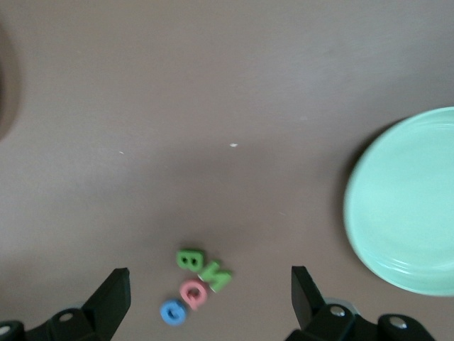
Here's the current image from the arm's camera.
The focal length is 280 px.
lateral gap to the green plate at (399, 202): 20 centimetres right
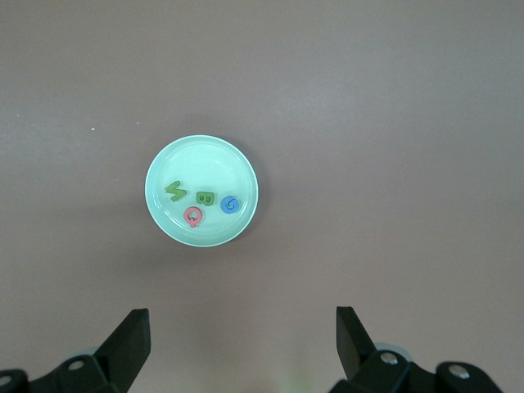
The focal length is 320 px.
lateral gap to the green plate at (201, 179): 10 centimetres left
